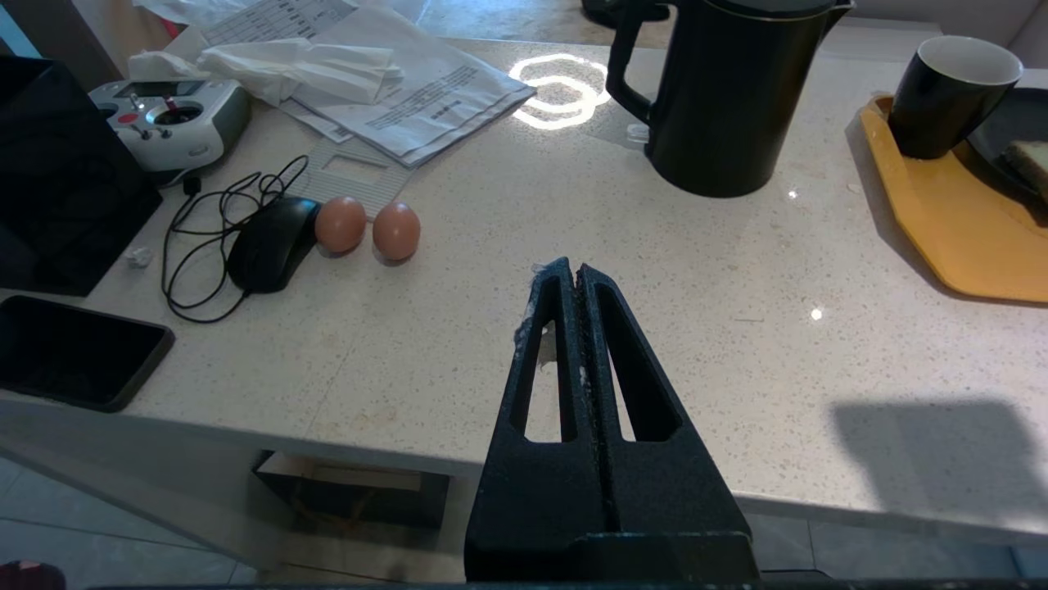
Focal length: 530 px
Q: To pan the camera from the black mug toward the black kettle, which way should it turn, left or right?
[1] right
[2] left
A: 2
Q: If I add a logo on one half, which half keeps it off the yellow tray seen at x=973, y=230, right or left?
[1] left
[2] right
A: 1
Q: Would moving the egg seen at x=395, y=232 a bit to the left, as the camera sees it, bring it sideways closer to the black mug?
[1] no
[2] yes
A: 1
Q: Suppose a life-size photo of the black mug is scaled to the real-world size of the egg seen at x=395, y=232. Does it get reduced?
[1] no
[2] yes
A: 2
Q: Suppose the photo is turned upside down. Does the egg seen at x=395, y=232 end up nearer the top than the black mug?
[1] no
[2] yes
A: 2
Q: After spinning the image half a turn, is the black kettle on the left-hand side?
[1] no
[2] yes
A: 2
